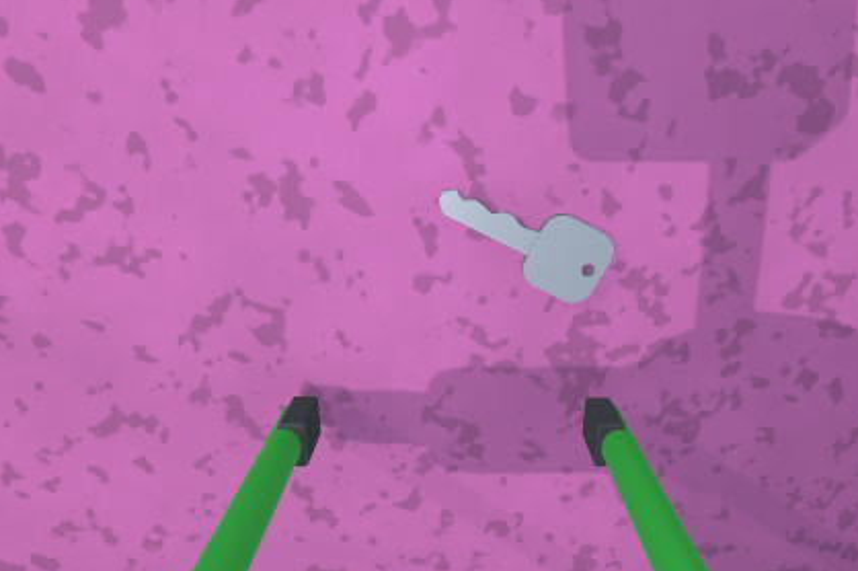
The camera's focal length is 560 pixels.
Question: Looking at the wrist camera feed, what's the up/down separation between the key near x=540, y=247 and the gripper's pointing line? Tell me briefly.
Answer: Estimate: 2.1 inches up.

Question: What move in the gripper's own frame would carry the fingertips to the spot at pixel x=152, y=89? Tell me briefly.
Answer: About 3.1 inches left, 3.8 inches up and 0.2 inches forward.

Question: Up or down, and how much, to bring the fingers in line with the spot at pixel x=413, y=508 in the wrist camera picture? Tell me briefly.
Answer: Shift 1.7 inches down to line up.

Question: Need to align with the spot at pixel x=165, y=522: what's my horizontal and vertical correction? Tell me briefly.
Answer: 4.0 inches left and 1.8 inches down to line up with the spot at pixel x=165, y=522.

